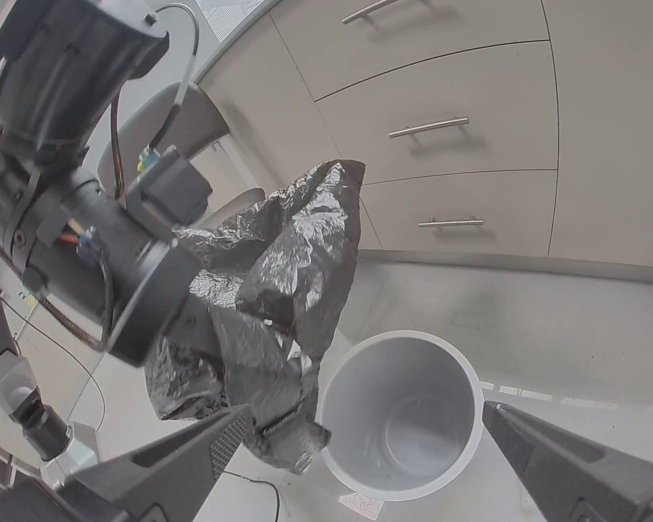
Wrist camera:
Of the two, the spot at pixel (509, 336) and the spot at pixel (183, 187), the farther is the spot at pixel (509, 336).
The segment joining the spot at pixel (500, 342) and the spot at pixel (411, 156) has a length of 46.6 cm.
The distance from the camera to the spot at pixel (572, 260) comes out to 38.6 cm.
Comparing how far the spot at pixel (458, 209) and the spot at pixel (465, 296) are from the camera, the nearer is the spot at pixel (458, 209).
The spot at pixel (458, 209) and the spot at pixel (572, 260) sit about 29.9 cm from each other.
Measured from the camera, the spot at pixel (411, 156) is 47.0 cm away.
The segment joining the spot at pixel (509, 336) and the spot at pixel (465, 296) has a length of 16.6 cm.
